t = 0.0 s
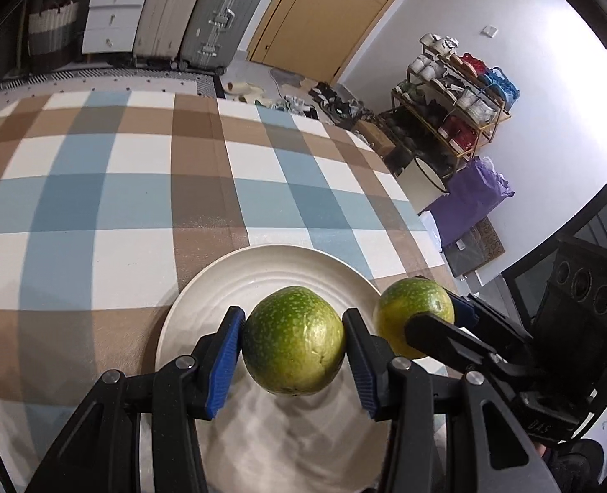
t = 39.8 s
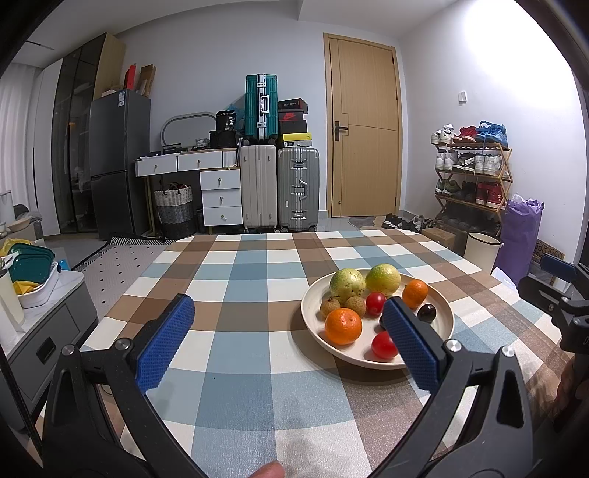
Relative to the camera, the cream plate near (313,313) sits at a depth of 31 cm.
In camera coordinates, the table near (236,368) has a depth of 22 cm.
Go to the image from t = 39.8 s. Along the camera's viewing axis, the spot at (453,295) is 33 cm out.
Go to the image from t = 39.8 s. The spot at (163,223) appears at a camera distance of 212 cm.
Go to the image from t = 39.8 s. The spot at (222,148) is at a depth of 201 cm.
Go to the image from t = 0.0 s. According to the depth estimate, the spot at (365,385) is 8 cm from the camera.
